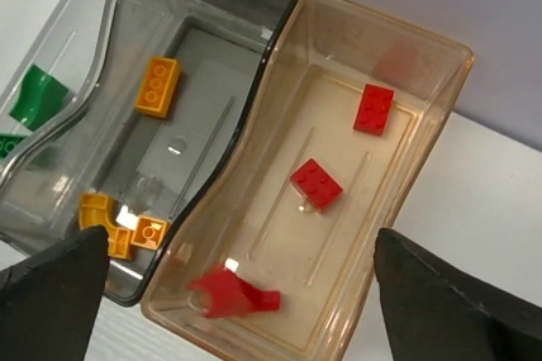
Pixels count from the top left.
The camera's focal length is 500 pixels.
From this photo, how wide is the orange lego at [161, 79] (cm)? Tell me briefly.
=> The orange lego at [161, 79]: about 1.9 centimetres.
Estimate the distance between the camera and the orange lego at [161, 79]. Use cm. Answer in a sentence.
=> I'd estimate 27.9 centimetres.
